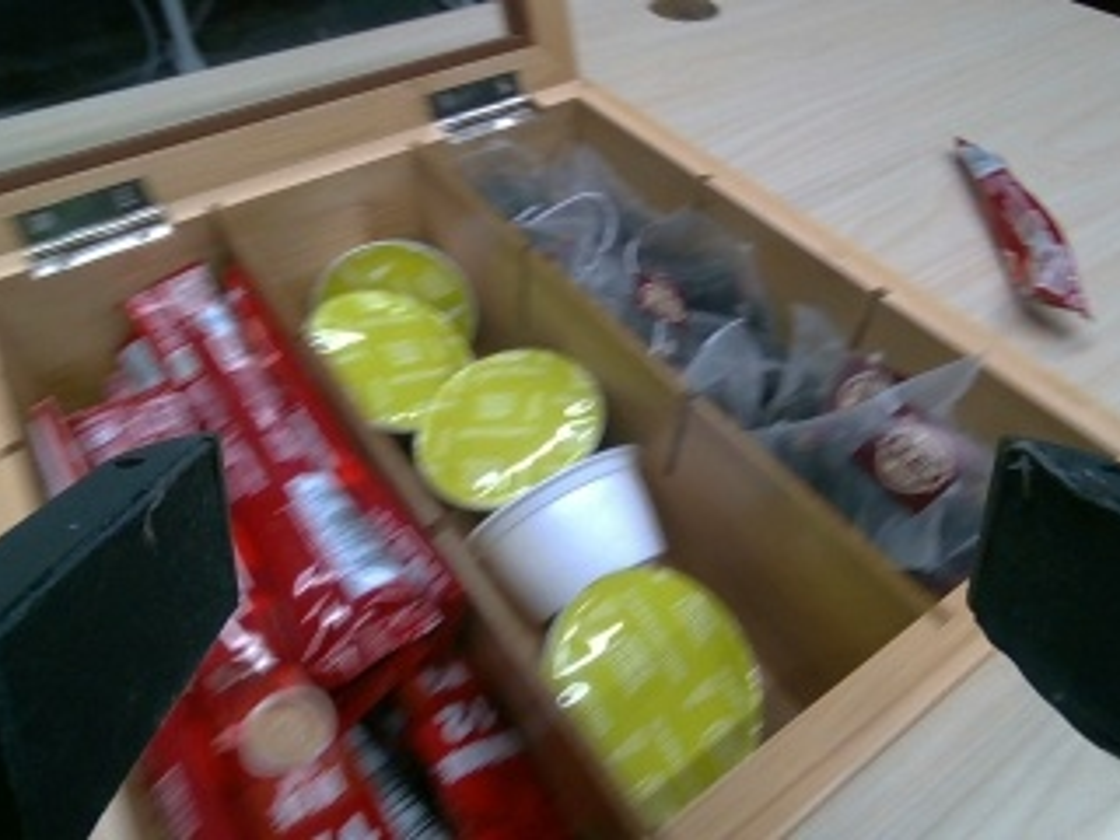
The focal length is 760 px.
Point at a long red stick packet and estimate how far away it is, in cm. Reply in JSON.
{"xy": [1034, 246], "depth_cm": 32.1}
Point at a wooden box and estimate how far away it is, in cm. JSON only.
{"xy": [302, 176], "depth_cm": 24.4}
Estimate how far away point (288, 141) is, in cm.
24.8
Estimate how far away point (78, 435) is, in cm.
17.1
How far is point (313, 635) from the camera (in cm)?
14.8
